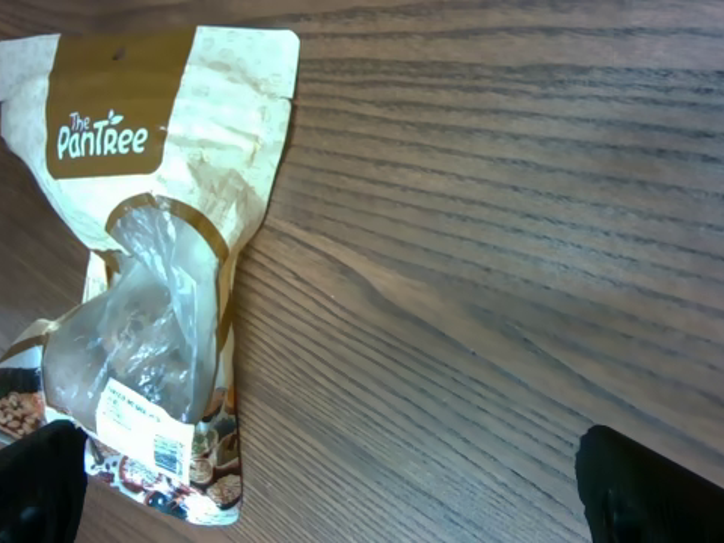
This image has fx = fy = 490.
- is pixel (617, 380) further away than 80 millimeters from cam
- yes
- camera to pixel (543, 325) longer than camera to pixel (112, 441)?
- no
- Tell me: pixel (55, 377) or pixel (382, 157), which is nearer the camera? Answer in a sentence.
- Of pixel (55, 377) and pixel (382, 157), nearest the camera position is pixel (382, 157).
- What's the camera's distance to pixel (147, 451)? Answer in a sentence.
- Pixel (147, 451) sits 216 millimeters from the camera.
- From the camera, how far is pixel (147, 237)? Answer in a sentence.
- Looking through the camera, pixel (147, 237) is about 193 millimeters away.
